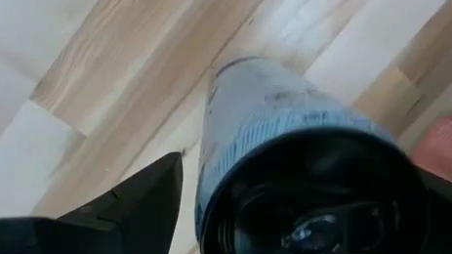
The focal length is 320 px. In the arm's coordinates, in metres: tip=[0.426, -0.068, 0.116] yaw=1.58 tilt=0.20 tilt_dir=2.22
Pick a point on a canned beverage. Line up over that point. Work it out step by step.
Canned beverage: at (310, 210)
Going straight down, the gripper lands at: (283, 169)
Error right in the image: about -0.002 m
Error up in the image: about 0.004 m
Image right, in the arm's axes = (cos(yaw), sin(yaw)) = (cos(1.58), sin(1.58)) = (-0.009, 1.000)
Image up, in the arm's axes = (-sin(yaw), cos(yaw)) = (-1.000, -0.009)
Move = error right * image right + error up * image up = -0.002 * (-0.009, 1.000) + 0.004 * (-1.000, -0.009) = (-0.004, -0.002) m
New position = tip + move = (0.426, -0.068) + (-0.004, -0.002) = (0.422, -0.070) m
Distance to move = sqrt((-0.004)^2 + (-0.002)^2) = 0.004 m
Lined up to begin with (within 0.02 m)? 0.004 < 0.02, so yes
